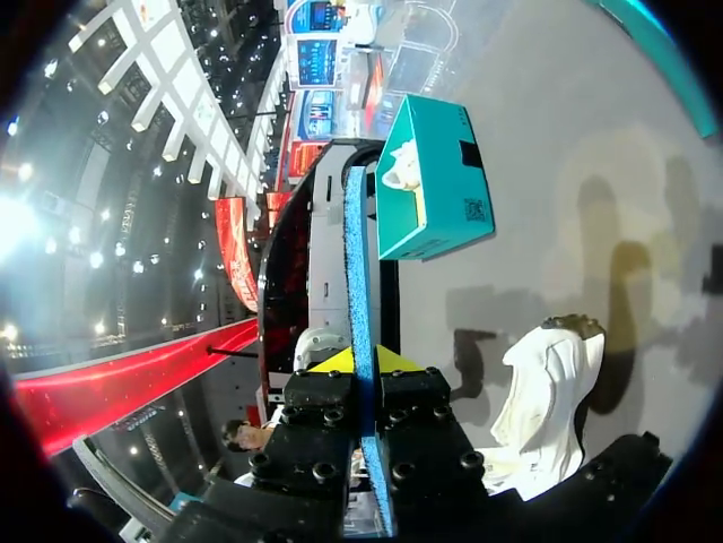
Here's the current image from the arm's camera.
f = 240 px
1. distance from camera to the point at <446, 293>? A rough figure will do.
2 feet
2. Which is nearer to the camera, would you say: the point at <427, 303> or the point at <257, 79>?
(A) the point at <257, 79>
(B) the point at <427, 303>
B
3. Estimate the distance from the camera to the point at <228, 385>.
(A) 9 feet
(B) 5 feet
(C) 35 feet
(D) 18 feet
D
